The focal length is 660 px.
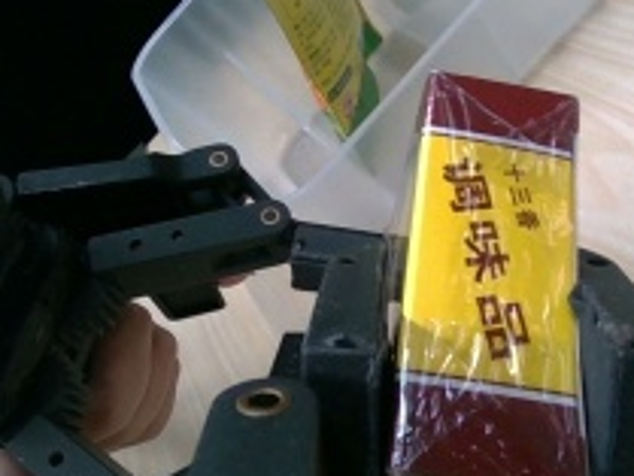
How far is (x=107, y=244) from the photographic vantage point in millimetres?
171

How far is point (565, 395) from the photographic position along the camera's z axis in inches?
3.00

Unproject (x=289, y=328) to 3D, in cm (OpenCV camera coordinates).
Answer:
(-1.1, 4.1, 30.1)

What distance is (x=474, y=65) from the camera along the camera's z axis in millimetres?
257

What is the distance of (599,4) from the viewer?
275mm

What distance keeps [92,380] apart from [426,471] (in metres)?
0.136

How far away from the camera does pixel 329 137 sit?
1.198 ft

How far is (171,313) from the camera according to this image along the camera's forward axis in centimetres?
20.0

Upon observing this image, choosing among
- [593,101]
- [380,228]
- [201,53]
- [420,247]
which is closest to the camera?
[420,247]

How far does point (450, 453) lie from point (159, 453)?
0.888 ft

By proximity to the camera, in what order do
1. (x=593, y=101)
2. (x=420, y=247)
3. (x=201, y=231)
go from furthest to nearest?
(x=593, y=101), (x=201, y=231), (x=420, y=247)

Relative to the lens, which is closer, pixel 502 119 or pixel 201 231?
pixel 502 119

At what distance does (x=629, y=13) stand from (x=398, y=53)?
131mm

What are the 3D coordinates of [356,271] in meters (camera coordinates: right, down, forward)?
(0.006, 0.005, 0.092)

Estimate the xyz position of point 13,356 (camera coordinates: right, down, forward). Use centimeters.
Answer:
(-6.5, 2.6, 15.2)

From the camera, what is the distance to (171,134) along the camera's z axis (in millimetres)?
266

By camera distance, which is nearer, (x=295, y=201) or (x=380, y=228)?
(x=295, y=201)

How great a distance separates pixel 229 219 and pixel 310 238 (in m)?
0.021

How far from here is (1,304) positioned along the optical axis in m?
0.159

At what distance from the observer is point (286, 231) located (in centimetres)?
17.3

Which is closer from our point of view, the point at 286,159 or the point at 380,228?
the point at 380,228

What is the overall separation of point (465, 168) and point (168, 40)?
287 mm

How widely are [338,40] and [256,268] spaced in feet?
0.428
